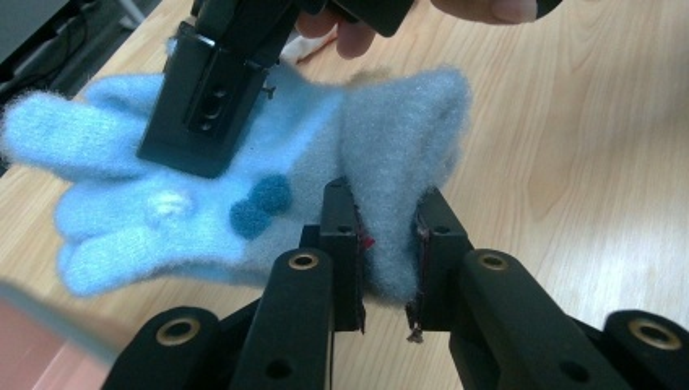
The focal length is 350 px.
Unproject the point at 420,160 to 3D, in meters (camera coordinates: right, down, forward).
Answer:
(0.020, -0.009, 0.090)

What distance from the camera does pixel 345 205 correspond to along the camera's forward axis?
3.43 inches

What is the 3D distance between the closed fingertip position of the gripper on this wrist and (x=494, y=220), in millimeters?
136

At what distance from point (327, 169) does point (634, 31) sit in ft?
0.973

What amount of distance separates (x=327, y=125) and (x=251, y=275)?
0.050m

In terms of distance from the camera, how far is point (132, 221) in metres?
0.111

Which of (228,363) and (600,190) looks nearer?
(228,363)

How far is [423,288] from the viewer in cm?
7.9

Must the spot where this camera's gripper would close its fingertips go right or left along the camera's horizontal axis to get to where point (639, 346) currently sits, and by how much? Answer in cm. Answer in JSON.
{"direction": "right", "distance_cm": 3.4}

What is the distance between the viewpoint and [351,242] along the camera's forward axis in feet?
0.245

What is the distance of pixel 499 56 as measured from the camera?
0.916 ft

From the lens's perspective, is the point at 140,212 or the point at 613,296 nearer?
the point at 140,212

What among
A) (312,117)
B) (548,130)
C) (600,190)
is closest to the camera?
(312,117)

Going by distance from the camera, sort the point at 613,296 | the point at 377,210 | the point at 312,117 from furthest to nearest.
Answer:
the point at 613,296
the point at 312,117
the point at 377,210

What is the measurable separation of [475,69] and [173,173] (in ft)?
0.813

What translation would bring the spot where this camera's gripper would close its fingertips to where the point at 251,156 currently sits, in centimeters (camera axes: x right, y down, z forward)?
(-4.2, -1.9, 0.7)

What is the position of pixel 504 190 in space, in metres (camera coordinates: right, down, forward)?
(0.104, -0.002, 0.226)

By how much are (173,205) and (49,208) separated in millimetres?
296

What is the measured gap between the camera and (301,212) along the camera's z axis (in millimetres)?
100

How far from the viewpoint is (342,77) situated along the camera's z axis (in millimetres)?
309

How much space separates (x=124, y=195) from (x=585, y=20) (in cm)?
33.9

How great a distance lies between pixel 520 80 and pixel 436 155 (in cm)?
21.6

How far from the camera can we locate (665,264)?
0.613ft

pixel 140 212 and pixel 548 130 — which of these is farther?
pixel 548 130

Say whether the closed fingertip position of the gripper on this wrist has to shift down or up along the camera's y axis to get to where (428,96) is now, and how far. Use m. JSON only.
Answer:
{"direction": "up", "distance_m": 0.031}

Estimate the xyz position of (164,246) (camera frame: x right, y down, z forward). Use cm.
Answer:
(-5.7, 1.7, 11.2)

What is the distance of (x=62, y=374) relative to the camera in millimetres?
232
